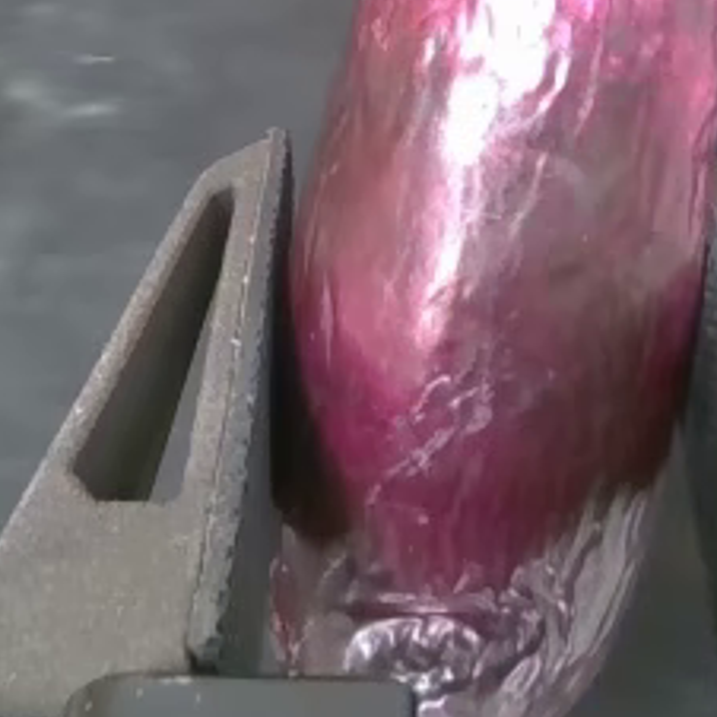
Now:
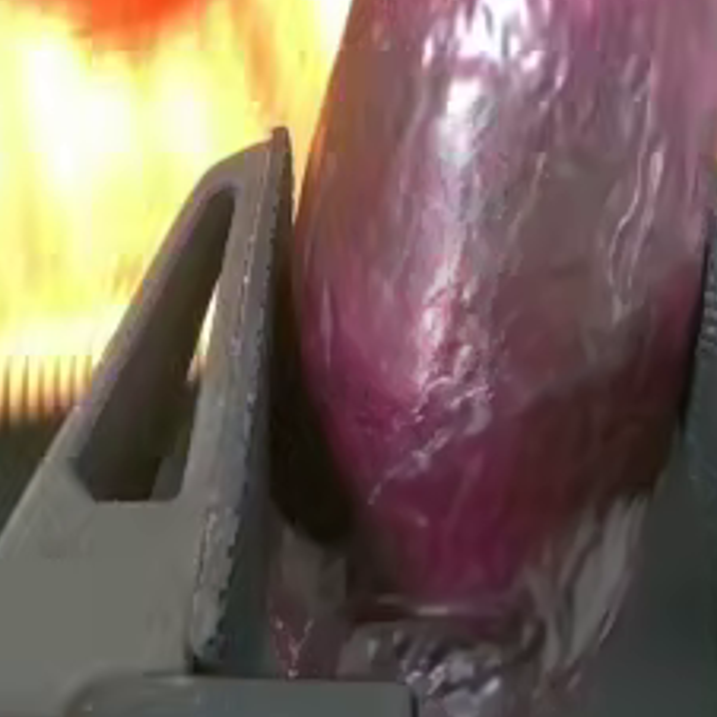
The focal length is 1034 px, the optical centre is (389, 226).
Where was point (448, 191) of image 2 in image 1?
moved
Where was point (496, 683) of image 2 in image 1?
moved
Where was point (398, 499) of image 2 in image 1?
moved
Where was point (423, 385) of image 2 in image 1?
moved
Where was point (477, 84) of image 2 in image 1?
moved
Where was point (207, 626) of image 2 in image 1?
on the gripper
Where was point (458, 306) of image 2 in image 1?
moved
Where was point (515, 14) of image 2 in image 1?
moved
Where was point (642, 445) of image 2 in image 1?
on the gripper
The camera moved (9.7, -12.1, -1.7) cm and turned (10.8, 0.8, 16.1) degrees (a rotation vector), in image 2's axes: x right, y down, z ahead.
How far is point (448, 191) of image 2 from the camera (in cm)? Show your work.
Same point in image 1: it moved, so can't triangulate
Estimated depth ≈ 10.0 cm
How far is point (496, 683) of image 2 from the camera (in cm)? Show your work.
Same point in image 1: it moved, so can't triangulate
Estimated depth ≈ 10.8 cm
